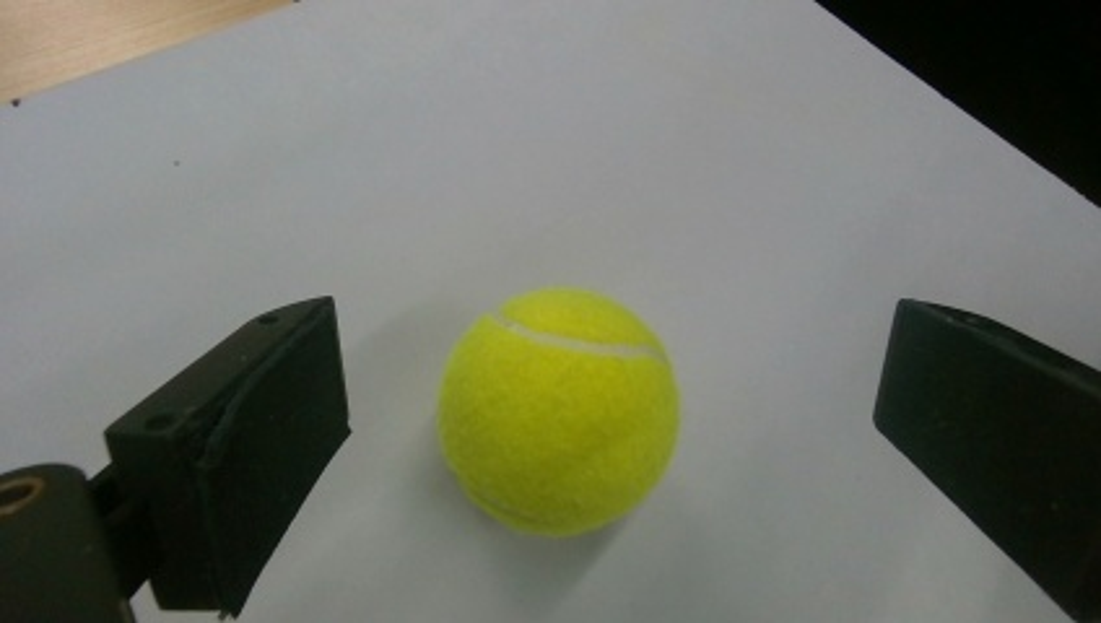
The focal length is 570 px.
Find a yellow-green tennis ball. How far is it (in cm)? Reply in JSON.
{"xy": [559, 419], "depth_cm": 12.7}
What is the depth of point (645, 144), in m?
0.266
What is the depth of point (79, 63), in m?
0.212
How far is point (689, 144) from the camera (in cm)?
27.4
